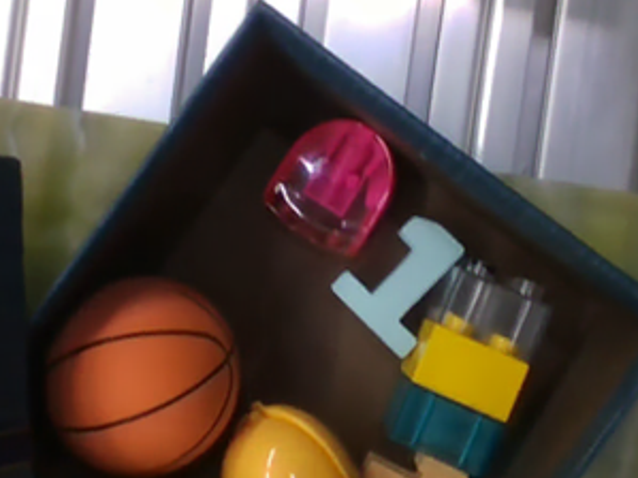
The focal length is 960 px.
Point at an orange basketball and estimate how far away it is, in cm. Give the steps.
Pixel: (144, 372)
Edges: (73, 450), (214, 308)
Apparent size = √((214 - 73)² + (450 - 308)²) = 200 px
Physical size ≈ 5.8 cm
Depth = focal length × physical size / apparent size = 960 × 5.8 / 200 = 27.8 cm
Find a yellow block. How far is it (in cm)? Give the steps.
Pixel: (466, 370)
Edges: (417, 348), (516, 392)
Apparent size = √((516 - 417)² + (392 - 348)²) = 108 px
Physical size ≈ 3.4 cm
Depth = focal length × physical size / apparent size = 960 × 3.4 / 108 = 30.2 cm
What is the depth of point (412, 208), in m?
0.33
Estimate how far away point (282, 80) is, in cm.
30.4
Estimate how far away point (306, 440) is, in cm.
30.0
